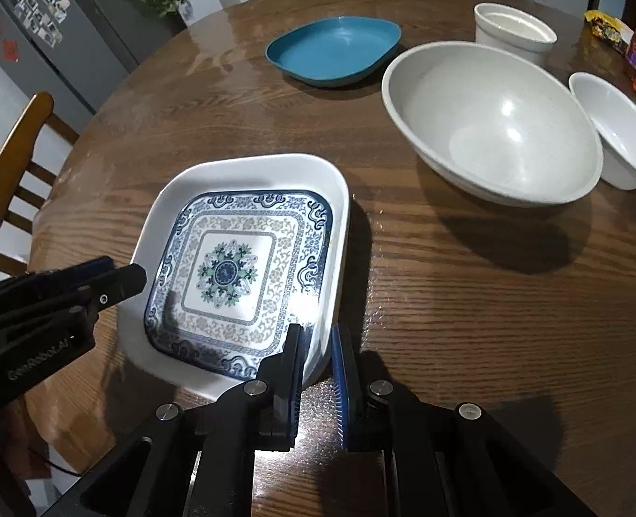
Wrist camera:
depth reading for the point at [359, 208]: 0.18 m
camera-nearest of the point at [517, 293] and the point at [102, 416]: the point at [517, 293]
measured depth of the point at [359, 331]: 0.15 m
the point at [387, 400] farther than the point at [436, 491] by: 0.03 m
direct distance the point at [387, 400]–the point at [359, 208]: 0.13 m
range to the point at [280, 211]: 0.16 m
real distance the point at [102, 416] to the point at [436, 491]: 0.25 m
